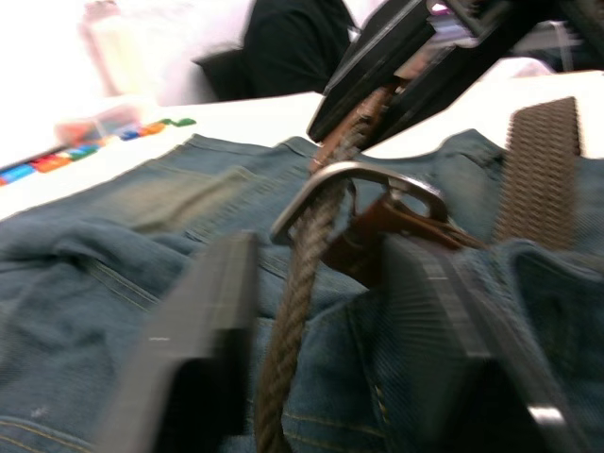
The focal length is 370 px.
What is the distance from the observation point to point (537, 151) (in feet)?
0.541

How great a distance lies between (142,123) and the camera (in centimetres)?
69.4

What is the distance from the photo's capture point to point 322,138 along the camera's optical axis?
0.414ft

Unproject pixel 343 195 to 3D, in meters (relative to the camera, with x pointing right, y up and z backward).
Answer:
(0.011, 0.008, -0.094)

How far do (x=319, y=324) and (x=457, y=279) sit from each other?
63 mm

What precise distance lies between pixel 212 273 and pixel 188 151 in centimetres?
45.1

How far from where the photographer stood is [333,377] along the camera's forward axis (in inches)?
4.47

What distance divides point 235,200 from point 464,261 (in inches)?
10.31

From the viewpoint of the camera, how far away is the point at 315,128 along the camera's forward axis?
12.5 centimetres

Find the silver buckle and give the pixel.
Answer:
(363,184)

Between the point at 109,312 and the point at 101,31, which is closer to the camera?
the point at 109,312

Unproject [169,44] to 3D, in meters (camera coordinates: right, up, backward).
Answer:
(-0.300, 0.412, -0.839)

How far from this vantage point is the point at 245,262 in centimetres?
7.8

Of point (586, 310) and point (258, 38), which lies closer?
point (586, 310)

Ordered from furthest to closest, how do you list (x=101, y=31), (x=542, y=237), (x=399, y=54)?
(x=101, y=31), (x=542, y=237), (x=399, y=54)

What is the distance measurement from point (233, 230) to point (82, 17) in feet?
2.176

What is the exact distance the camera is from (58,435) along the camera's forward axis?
0.530 feet

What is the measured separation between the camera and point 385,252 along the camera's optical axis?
0.332ft
